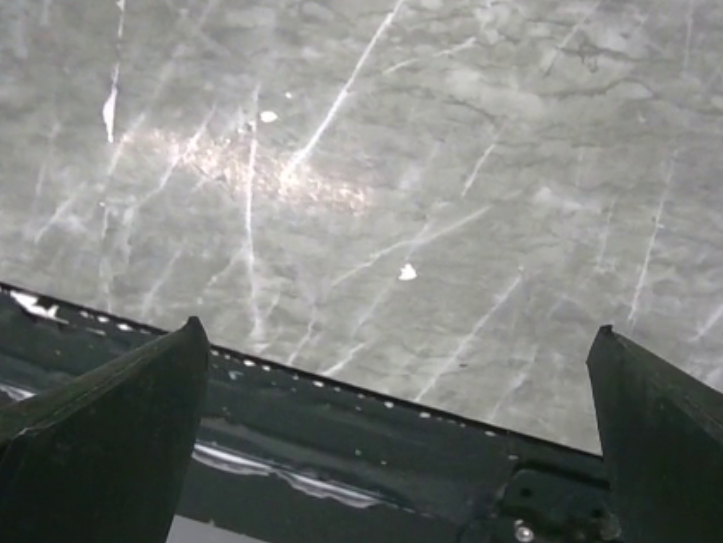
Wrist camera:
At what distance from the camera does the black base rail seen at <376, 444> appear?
Around 15.3 inches.

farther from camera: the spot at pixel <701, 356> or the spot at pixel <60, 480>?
The spot at pixel <701, 356>.

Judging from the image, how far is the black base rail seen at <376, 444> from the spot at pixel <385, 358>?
Around 2.1 inches.

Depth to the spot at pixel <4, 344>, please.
Around 16.8 inches.

